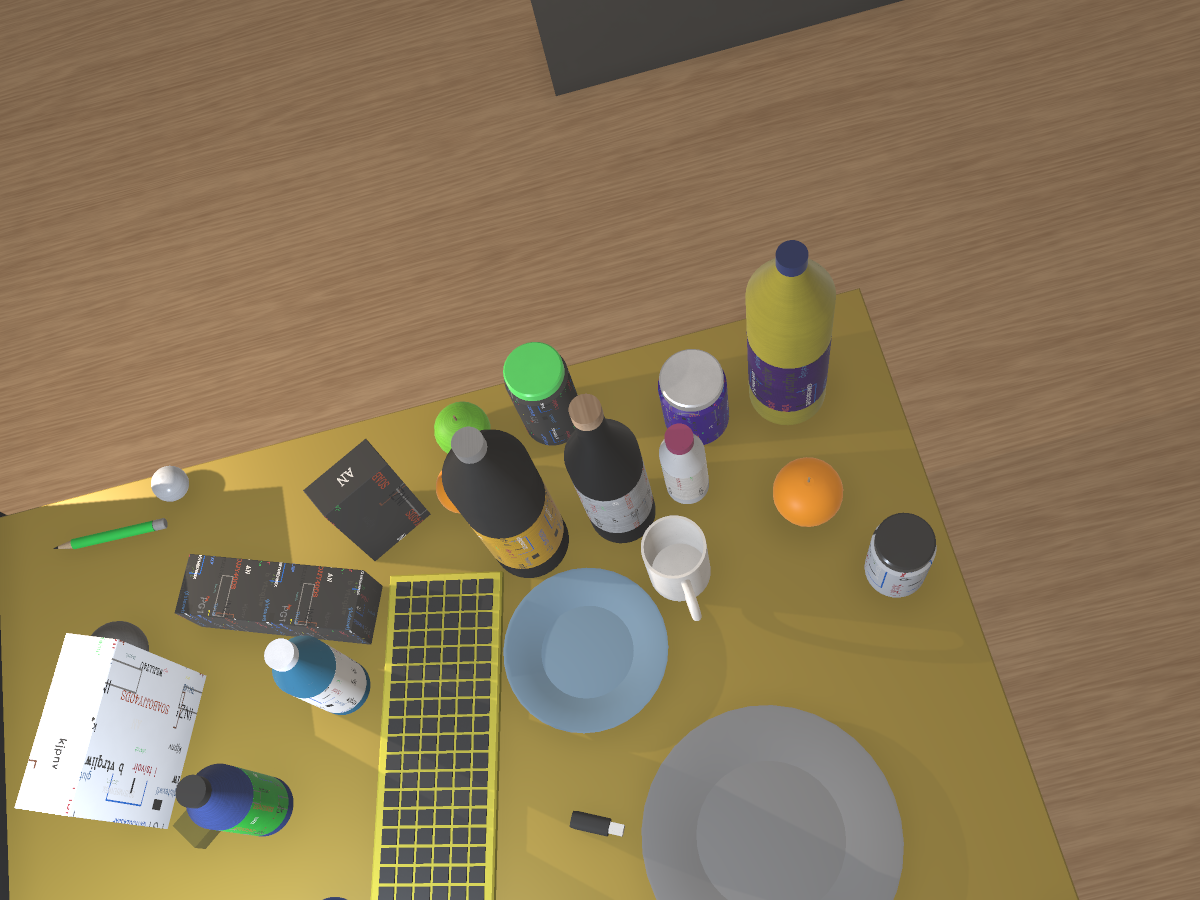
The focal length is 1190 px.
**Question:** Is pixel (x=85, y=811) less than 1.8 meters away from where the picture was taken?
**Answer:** yep

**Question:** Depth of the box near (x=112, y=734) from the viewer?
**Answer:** 1.17 meters

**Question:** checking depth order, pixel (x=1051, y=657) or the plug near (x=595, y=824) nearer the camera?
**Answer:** the plug near (x=595, y=824)

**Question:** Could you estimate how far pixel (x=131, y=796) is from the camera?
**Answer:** 1.22 meters

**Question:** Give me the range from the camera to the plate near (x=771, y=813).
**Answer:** 1.21 meters

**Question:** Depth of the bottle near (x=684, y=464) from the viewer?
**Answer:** 1.24 meters

